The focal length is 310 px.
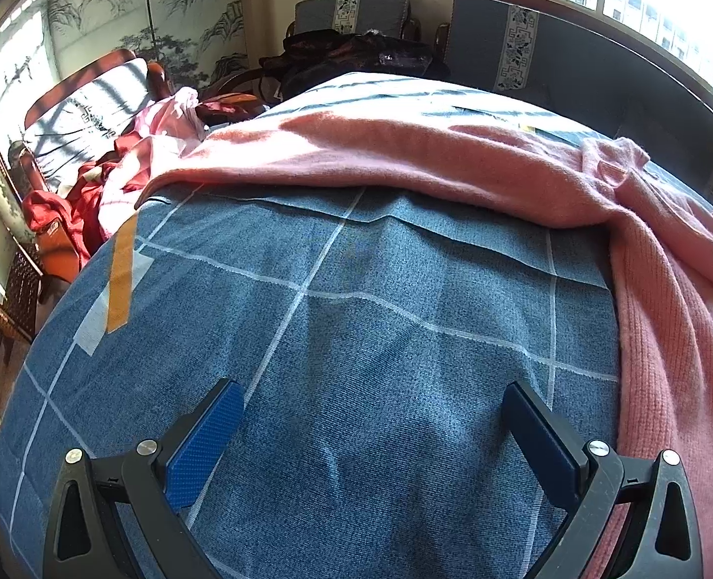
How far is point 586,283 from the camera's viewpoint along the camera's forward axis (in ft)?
0.459

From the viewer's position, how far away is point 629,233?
0.134m

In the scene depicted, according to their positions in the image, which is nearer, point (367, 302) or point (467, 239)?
point (367, 302)

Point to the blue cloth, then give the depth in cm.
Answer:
(371,329), 13.0 cm

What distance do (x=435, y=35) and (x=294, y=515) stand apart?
1.451m

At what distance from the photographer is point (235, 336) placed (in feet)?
0.430

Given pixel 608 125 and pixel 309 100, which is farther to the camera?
pixel 608 125

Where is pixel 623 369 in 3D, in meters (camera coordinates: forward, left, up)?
(0.104, -0.131, -0.040)

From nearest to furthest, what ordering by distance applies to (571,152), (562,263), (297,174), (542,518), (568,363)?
1. (542,518)
2. (568,363)
3. (562,263)
4. (297,174)
5. (571,152)

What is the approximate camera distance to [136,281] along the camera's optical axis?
0.154m

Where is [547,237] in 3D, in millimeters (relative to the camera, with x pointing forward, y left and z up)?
(163, -119, 33)

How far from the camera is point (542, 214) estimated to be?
6.52 inches

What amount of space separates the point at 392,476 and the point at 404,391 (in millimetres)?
34

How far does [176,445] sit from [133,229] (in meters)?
0.185

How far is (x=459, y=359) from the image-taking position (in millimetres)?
120

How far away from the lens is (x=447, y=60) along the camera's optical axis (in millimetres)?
914

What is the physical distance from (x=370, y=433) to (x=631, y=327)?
14.4 centimetres

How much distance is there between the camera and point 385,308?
137 mm
